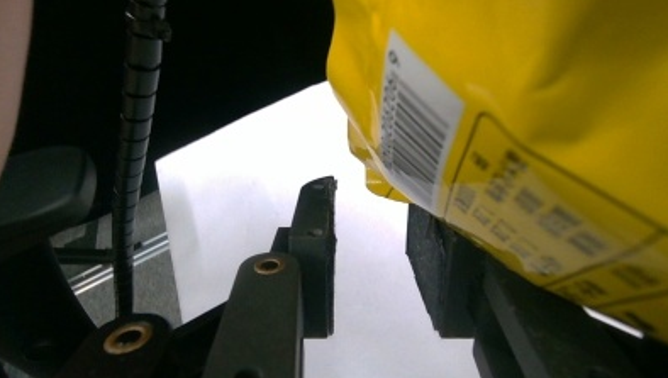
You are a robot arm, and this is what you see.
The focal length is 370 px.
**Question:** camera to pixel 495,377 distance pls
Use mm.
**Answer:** 68 millimeters

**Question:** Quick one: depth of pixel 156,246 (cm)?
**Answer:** 121.0 centimeters

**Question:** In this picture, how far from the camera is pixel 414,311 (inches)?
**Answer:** 8.4 inches

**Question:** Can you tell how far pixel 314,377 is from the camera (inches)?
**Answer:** 8.1 inches

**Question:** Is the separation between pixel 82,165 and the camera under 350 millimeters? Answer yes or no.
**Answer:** Yes

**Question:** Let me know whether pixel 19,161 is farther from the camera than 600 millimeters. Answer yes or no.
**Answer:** No

